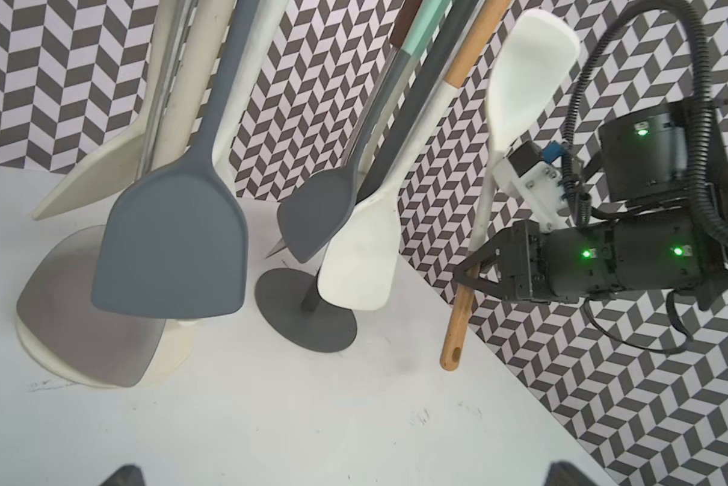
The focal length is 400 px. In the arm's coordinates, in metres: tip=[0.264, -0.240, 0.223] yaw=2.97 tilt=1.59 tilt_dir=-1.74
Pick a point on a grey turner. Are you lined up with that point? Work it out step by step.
Grey turner: at (171, 244)
Going straight down, the gripper lands: below the image
Offset right in the image ≈ -0.075 m
Offset up in the image ≈ 0.169 m
Image right, in the arm's axes = (cos(yaw), sin(yaw)) = (cos(2.97), sin(2.97)) = (-0.985, 0.171)
Image up, in the arm's axes = (-sin(yaw), cos(yaw)) = (-0.171, -0.985)
Move = offset right × image right + offset up × image up = -0.075 × (-0.985, 0.171) + 0.169 × (-0.171, -0.985) = (0.045, -0.179) m
Target = tip + move = (0.264, -0.240) + (0.045, -0.179) = (0.309, -0.419) m
Distance to move = √(0.045² + (-0.179)²) = 0.185 m
Lined up (within 0.02 m)? 0.185 ≥ 0.02, so no
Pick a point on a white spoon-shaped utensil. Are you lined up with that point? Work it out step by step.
White spoon-shaped utensil: at (359, 263)
Going straight down, the gripper lands: below the image
Offset right in the image ≈ 0.091 m
Offset up in the image ≈ 0.320 m
Image right, in the arm's axes = (cos(yaw), sin(yaw)) = (cos(2.97), sin(2.97)) = (-0.985, 0.171)
Image up, in the arm's axes = (-sin(yaw), cos(yaw)) = (-0.171, -0.985)
Move = offset right × image right + offset up × image up = 0.091 × (-0.985, 0.171) + 0.320 × (-0.171, -0.985) = (-0.144, -0.300) m
Target = tip + move = (0.264, -0.240) + (-0.144, -0.300) = (0.120, -0.540) m
Distance to move = √((-0.144)² + (-0.300)²) = 0.333 m
Lined up (within 0.02 m)? 0.333 ≥ 0.02, so no
